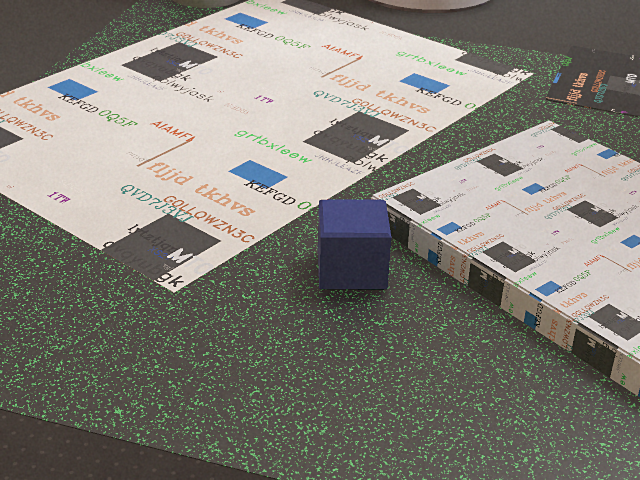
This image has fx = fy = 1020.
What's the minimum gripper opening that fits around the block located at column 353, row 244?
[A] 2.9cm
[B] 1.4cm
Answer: [A] 2.9cm
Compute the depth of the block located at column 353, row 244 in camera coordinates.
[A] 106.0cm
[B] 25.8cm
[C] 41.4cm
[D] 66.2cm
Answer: [C] 41.4cm
